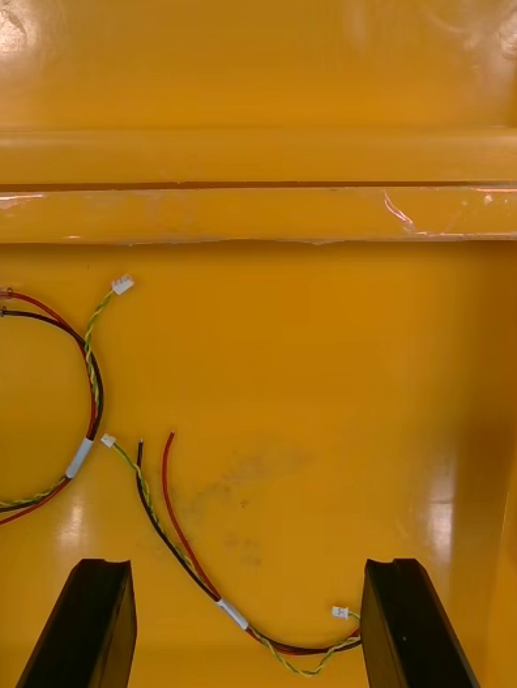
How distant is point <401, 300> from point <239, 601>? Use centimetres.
17.9
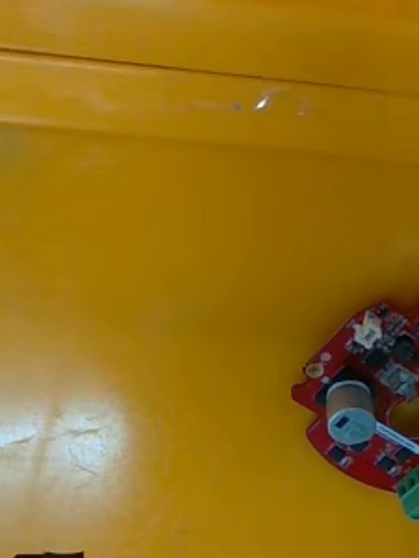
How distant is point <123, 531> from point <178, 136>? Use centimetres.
18.5
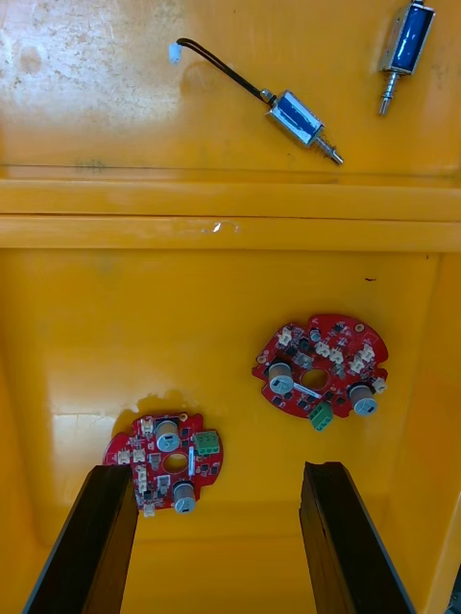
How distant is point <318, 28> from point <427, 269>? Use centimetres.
16.4
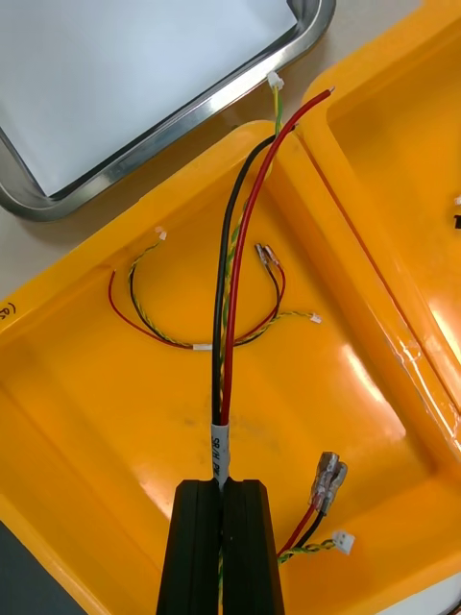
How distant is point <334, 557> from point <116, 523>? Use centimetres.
19.4
